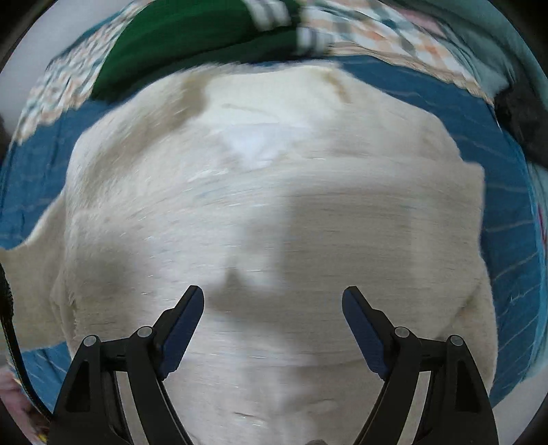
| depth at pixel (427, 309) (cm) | 14.6 |
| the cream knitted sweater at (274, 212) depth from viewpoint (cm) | 17.3 |
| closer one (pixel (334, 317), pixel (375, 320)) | pixel (375, 320) |
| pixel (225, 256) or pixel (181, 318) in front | pixel (181, 318) |
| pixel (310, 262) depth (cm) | 16.3 |
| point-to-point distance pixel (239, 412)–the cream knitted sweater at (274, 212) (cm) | 18.4 |
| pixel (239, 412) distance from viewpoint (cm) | 13.6 |
